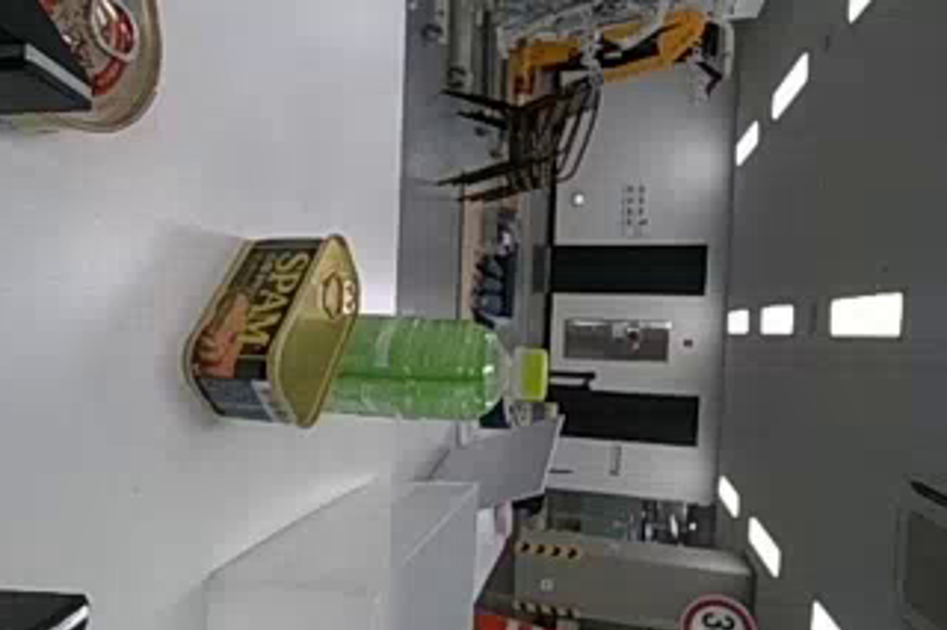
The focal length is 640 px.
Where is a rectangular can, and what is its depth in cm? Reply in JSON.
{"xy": [264, 347], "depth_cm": 28.2}
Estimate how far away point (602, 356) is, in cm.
775.6
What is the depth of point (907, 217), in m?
3.798
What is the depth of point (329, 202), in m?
0.436
